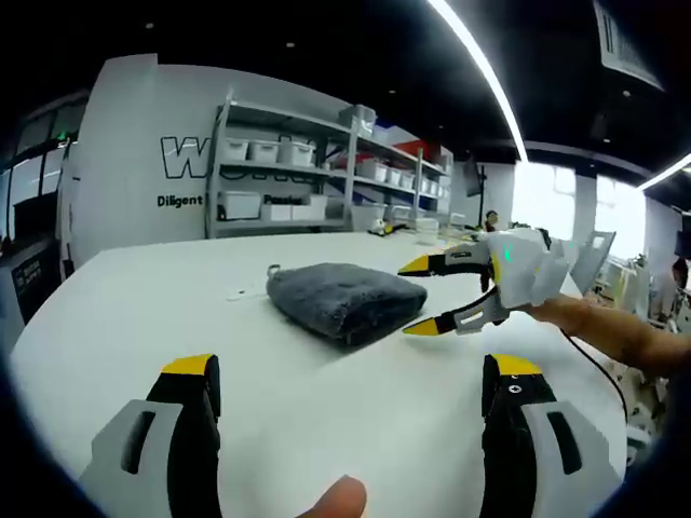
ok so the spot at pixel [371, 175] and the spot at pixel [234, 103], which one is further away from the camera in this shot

the spot at pixel [371, 175]

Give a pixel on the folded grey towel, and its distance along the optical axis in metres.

[343, 298], 0.25m

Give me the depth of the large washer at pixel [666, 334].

can't see any large washer

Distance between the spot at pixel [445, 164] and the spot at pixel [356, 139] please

2.73m

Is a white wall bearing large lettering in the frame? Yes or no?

yes

